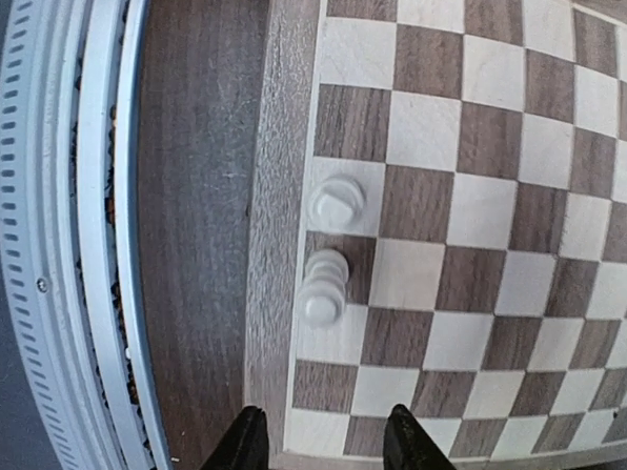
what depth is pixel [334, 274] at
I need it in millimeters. 133 mm
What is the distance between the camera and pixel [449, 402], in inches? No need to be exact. 6 in
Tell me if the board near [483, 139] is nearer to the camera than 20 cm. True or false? True
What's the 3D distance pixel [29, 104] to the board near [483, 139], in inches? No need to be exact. 10 in
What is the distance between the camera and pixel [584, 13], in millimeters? 115 mm
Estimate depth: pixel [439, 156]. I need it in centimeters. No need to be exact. 14 cm
